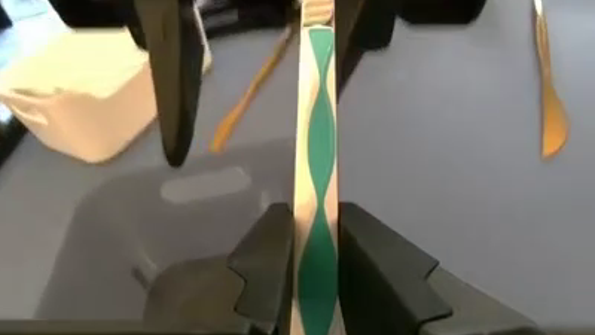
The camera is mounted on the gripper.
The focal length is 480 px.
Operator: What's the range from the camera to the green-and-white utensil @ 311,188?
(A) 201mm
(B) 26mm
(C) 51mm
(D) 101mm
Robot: (D) 101mm
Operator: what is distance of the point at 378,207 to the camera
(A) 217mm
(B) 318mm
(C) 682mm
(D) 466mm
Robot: (B) 318mm
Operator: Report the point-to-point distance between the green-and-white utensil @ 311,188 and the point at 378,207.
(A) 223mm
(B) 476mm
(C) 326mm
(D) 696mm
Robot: (A) 223mm
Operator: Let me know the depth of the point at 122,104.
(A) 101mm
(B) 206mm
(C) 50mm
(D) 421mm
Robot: (D) 421mm
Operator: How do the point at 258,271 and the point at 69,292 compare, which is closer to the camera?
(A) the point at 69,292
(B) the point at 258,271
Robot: (B) the point at 258,271
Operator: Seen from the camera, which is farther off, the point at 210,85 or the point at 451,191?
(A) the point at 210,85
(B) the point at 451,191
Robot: (A) the point at 210,85
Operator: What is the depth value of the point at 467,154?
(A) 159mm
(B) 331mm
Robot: (B) 331mm
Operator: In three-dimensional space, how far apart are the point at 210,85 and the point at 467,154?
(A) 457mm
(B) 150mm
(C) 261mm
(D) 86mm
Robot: (C) 261mm
